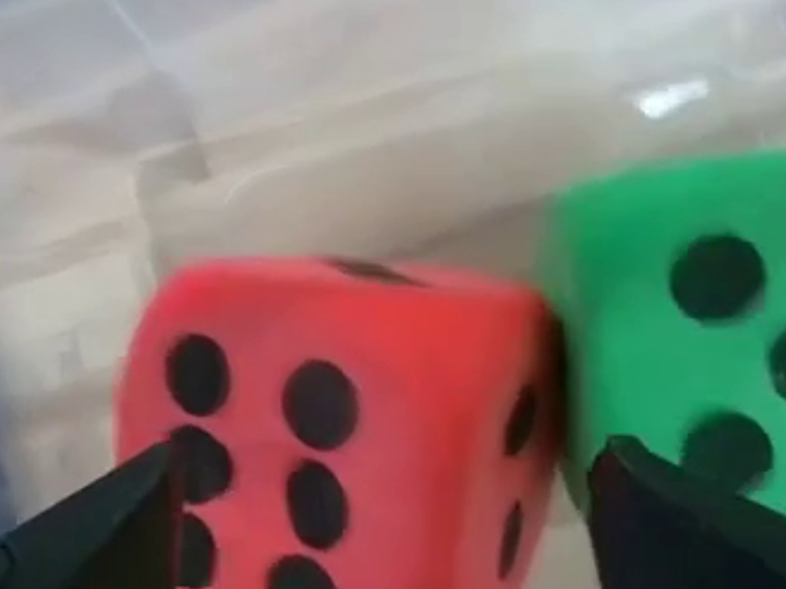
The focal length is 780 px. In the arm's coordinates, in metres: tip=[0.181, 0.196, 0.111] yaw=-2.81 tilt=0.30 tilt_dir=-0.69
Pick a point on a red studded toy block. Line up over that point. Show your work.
Red studded toy block: pixel (339, 379)
Where the gripper would land: (394, 427)
Error right in the image ≈ -0.011 m
Error up in the image ≈ 0.008 m
Image right, in the arm's axes = (cos(yaw), sin(yaw)) = (cos(-2.81), sin(-2.81)) = (-0.946, -0.326)
Image up, in the arm's axes = (-sin(yaw), cos(yaw)) = (0.326, -0.946)
Move = error right × image right + error up × image up = -0.011 × (-0.946, -0.326) + 0.008 × (0.326, -0.946) = (0.013, -0.004) m
Goal = tip + move = (0.181, 0.196) + (0.013, -0.004) = (0.194, 0.192) m
Length of the move = √(0.013² + (-0.004)²) = 0.014 m
Lined up already (within 0.02 m)? 0.014 < 0.02, so yes
